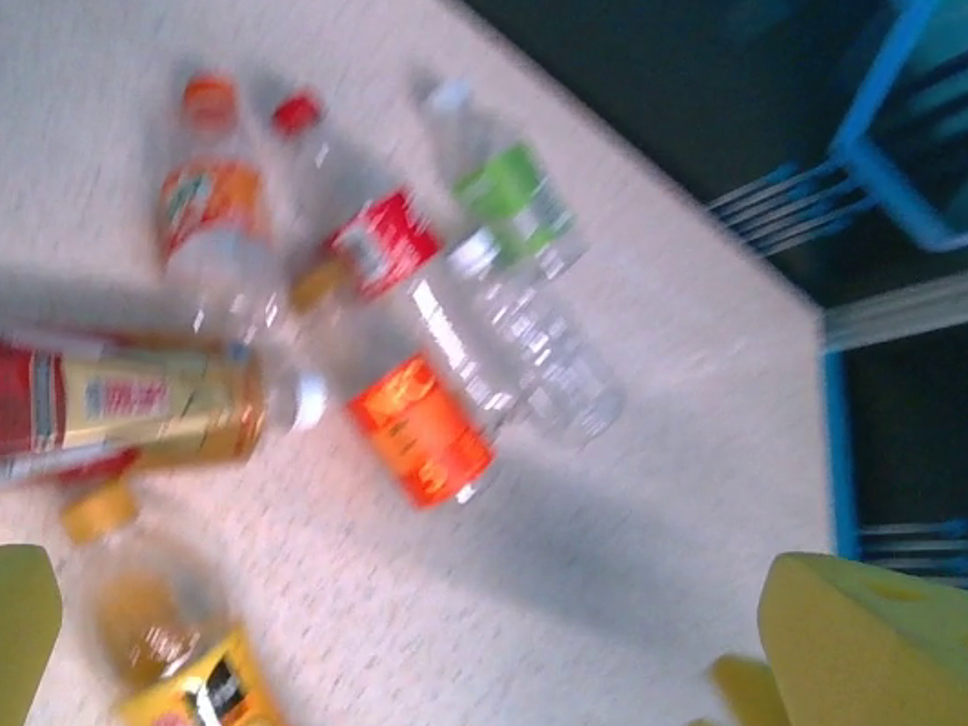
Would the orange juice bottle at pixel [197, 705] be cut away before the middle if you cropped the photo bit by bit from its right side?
No.
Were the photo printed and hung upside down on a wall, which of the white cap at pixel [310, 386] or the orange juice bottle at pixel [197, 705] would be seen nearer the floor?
The white cap.
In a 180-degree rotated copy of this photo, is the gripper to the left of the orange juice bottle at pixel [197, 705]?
Yes.
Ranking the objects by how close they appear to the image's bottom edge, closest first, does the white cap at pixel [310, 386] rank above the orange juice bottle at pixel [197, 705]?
No.
